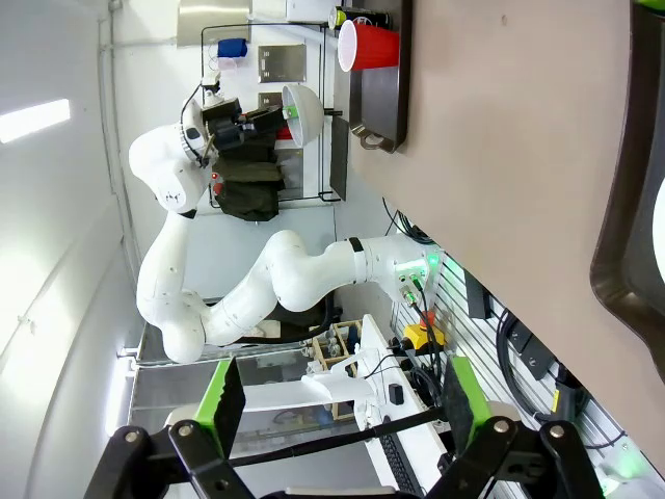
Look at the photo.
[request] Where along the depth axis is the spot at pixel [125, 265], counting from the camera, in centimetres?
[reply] 391 centimetres.
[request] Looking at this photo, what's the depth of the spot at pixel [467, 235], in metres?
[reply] 0.52 metres.
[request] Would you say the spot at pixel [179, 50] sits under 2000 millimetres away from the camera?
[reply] Nope.
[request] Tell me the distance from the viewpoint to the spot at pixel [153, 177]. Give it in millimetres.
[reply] 659 millimetres.
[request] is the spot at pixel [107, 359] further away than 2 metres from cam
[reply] Yep.
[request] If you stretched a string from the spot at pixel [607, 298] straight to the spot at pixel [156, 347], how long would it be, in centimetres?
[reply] 461 centimetres.
